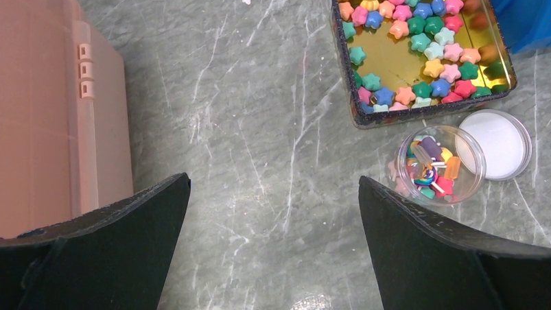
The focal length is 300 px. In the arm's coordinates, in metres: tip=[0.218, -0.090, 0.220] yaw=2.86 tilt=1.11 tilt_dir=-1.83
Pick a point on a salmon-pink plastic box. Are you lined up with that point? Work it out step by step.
Salmon-pink plastic box: at (62, 138)
Spot straight below the gripper: (286, 201)
Error right in the image ≈ -0.193 m
Error up in the image ≈ 0.045 m
Image right, in the arm's axes = (cos(yaw), sin(yaw)) = (cos(2.86), sin(2.86)) = (-0.961, 0.278)
Image up, in the arm's axes = (-sin(yaw), cos(yaw)) = (-0.278, -0.961)
Move = error right × image right + error up × image up = -0.193 × (-0.961, 0.278) + 0.045 × (-0.278, -0.961) = (0.173, -0.097) m
New position = tip + move = (0.218, -0.090) + (0.173, -0.097) = (0.391, -0.187) m
Distance to move = √(0.173² + (-0.097)²) = 0.198 m
Lined up (within 0.02 m)? 0.198 ≥ 0.02, so no
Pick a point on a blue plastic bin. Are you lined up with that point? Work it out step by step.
Blue plastic bin: at (526, 1)
Spot straight below the gripper: (286, 201)
Error right in the image ≈ 0.266 m
Error up in the image ≈ 0.217 m
Image right, in the arm's axes = (cos(yaw), sin(yaw)) = (cos(2.86), sin(2.86)) = (-0.961, 0.278)
Image up, in the arm's axes = (-sin(yaw), cos(yaw)) = (-0.278, -0.961)
Move = error right × image right + error up × image up = 0.266 × (-0.961, 0.278) + 0.217 × (-0.278, -0.961) = (-0.316, -0.135) m
New position = tip + move = (0.218, -0.090) + (-0.316, -0.135) = (-0.098, -0.225) m
Distance to move = √((-0.316)² + (-0.135)²) = 0.344 m
Lined up (within 0.02 m)? 0.344 ≥ 0.02, so no
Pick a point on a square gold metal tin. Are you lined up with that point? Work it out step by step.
Square gold metal tin: at (397, 64)
Spot straight below the gripper: (286, 201)
Error right in the image ≈ 0.140 m
Error up in the image ≈ 0.172 m
Image right, in the arm's axes = (cos(yaw), sin(yaw)) = (cos(2.86), sin(2.86)) = (-0.961, 0.278)
Image up, in the arm's axes = (-sin(yaw), cos(yaw)) = (-0.278, -0.961)
Move = error right × image right + error up × image up = 0.140 × (-0.961, 0.278) + 0.172 × (-0.278, -0.961) = (-0.182, -0.126) m
New position = tip + move = (0.218, -0.090) + (-0.182, -0.126) = (0.036, -0.216) m
Distance to move = √((-0.182)² + (-0.126)²) = 0.221 m
Lined up (within 0.02 m)? 0.221 ≥ 0.02, so no
